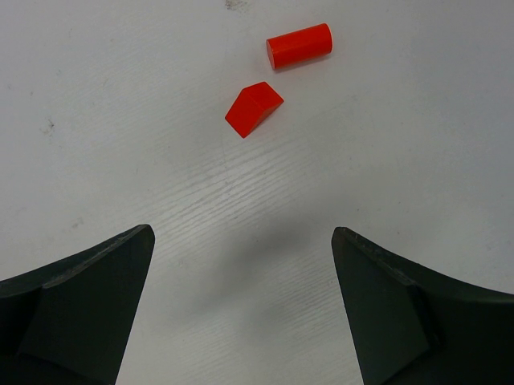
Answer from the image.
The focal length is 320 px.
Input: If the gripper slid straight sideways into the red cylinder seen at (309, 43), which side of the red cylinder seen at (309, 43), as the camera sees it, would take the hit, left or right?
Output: left
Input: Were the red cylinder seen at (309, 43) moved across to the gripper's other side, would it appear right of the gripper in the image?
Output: no
